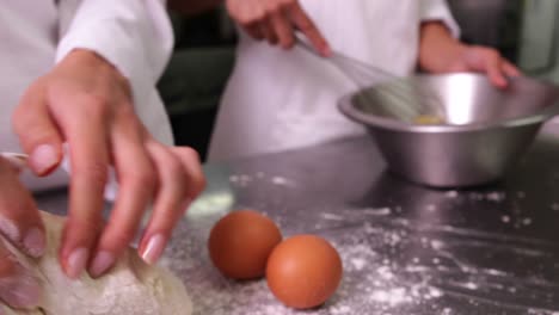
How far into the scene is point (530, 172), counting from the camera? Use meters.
0.831m
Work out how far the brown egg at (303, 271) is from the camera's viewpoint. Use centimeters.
59.4cm
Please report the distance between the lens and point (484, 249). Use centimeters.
68.0cm
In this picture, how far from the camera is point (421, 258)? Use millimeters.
670mm
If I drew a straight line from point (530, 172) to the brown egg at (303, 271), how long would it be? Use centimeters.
32.6cm
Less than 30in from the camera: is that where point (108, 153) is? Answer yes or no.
Yes
